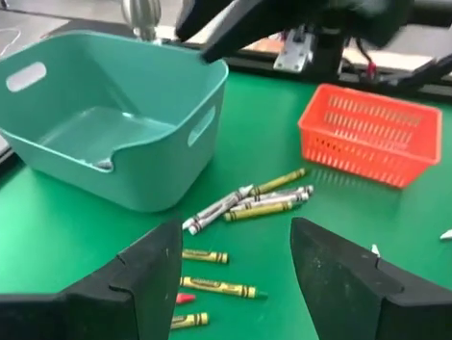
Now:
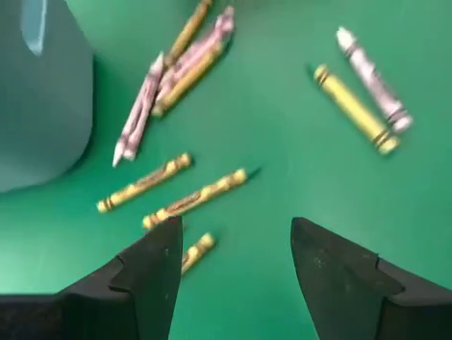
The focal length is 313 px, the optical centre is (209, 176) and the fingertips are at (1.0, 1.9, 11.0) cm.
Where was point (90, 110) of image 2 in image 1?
[188, 188]
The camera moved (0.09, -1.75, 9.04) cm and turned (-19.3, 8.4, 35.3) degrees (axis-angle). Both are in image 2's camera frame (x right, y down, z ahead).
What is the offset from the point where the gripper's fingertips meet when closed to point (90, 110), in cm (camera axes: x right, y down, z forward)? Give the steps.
Same point in image 1: (188, 188)
Lens distortion: small
With the camera's turn undone = (188, 188) rotated by (19.3, -8.4, -35.3) degrees = (121, 111)
Parallax in x = 121 - 90 = 31 px
Pixels from centre = 121 - 209 = -88 px
Depth = (focal length * move right - pixels from centre * move ahead) / parallax = (313 * 0.09 - (-88) * 9.04) / 31 = (28.17 - (-795.52)) / 31 = 823.69 / 31 = 26.6 cm
Right of the camera = (x - centre x) * depth / focal length = (90 - 209) * 26.6 / 313 = -10.1 cm
Down from the camera = (y - centre y) * depth / focal length = (110 - 176) * 26.6 / 313 = -5.6 cm
From the fingertips = (right, down, depth) - fingertips = (-10.1, -5.6, 26.6) - (1.0, 1.9, 11.0) = (-11.1, -7.5, 15.6) cm
Would the fingertips close on that exact spot? no
